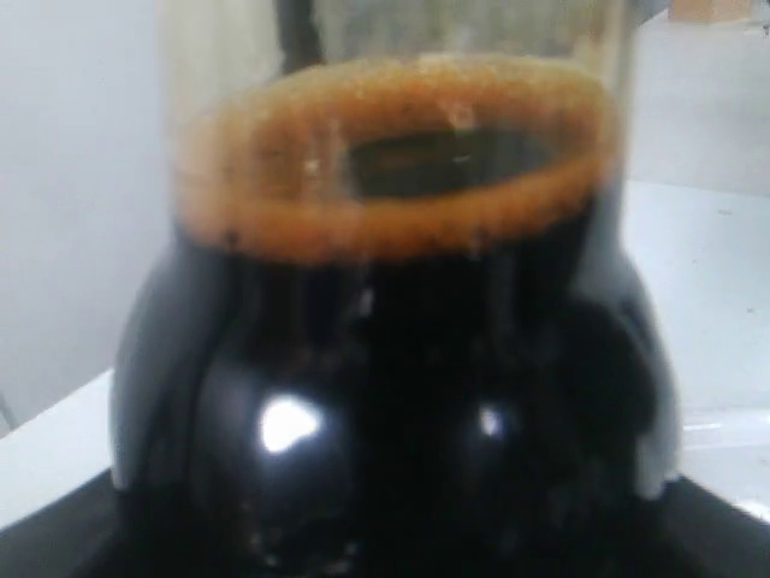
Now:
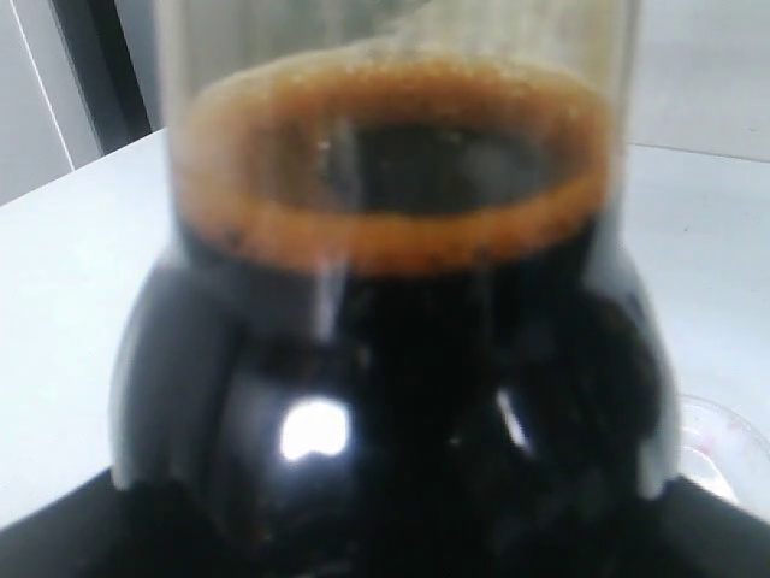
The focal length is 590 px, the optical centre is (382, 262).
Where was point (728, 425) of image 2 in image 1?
out of view
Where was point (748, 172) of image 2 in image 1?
out of view
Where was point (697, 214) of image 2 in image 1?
out of view
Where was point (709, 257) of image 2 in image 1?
out of view
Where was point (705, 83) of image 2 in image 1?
out of view
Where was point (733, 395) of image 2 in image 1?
out of view
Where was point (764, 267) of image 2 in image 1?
out of view
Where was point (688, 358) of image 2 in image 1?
out of view
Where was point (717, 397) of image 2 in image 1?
out of view
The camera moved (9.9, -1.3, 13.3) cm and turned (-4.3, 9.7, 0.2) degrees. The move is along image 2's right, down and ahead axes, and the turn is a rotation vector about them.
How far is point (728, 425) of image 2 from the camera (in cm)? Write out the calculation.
Match in image 1: out of view, so can't triangulate
Depth: about 26.6 cm
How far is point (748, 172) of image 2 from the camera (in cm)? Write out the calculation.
Match in image 1: out of view, so can't triangulate
Depth: about 47.3 cm
